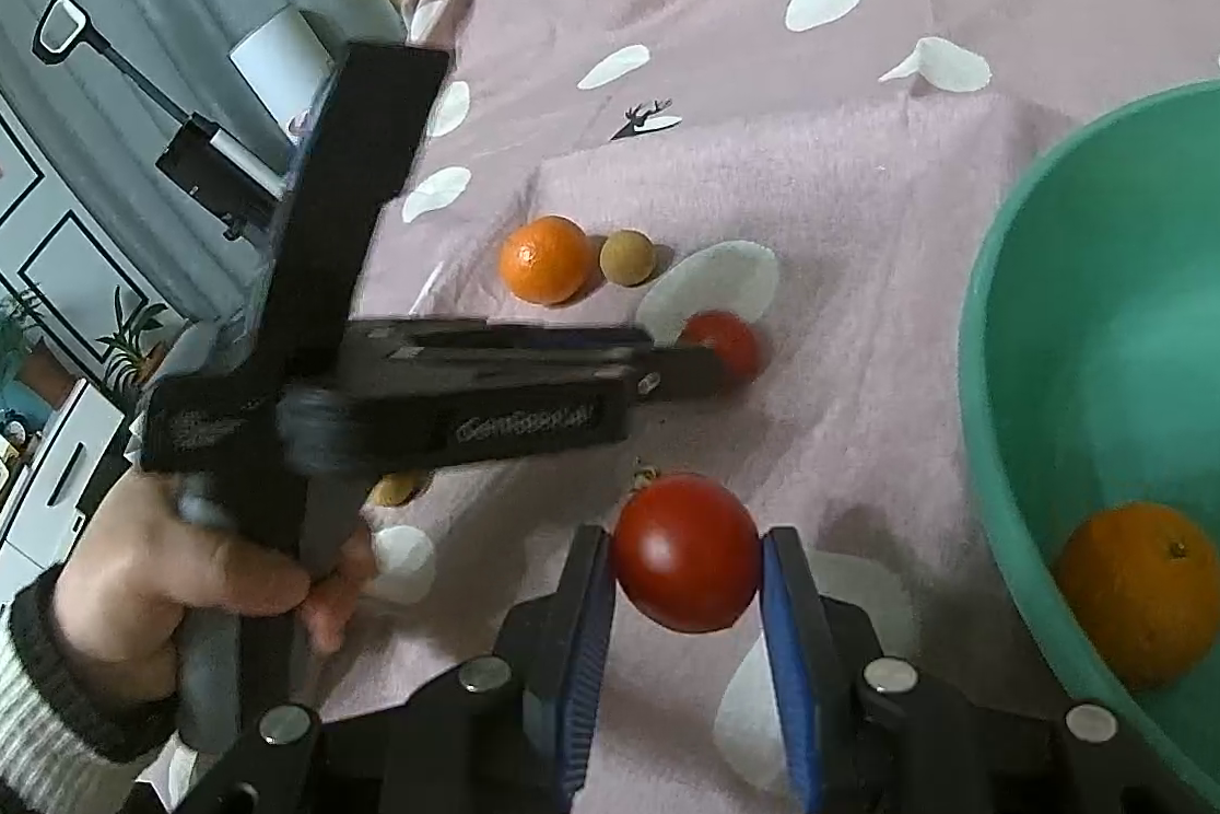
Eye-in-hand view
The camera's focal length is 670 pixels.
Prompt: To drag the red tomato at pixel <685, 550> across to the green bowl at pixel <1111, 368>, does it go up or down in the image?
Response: up

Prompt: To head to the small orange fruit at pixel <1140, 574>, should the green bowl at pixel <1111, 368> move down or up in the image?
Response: down

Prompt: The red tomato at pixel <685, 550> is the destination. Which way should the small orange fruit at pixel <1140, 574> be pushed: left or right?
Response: left

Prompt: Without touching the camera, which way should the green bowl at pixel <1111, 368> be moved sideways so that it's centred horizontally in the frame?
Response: left

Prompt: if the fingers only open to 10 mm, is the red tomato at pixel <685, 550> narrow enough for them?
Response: no

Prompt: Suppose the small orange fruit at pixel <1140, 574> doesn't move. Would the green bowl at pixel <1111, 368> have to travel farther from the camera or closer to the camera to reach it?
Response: closer

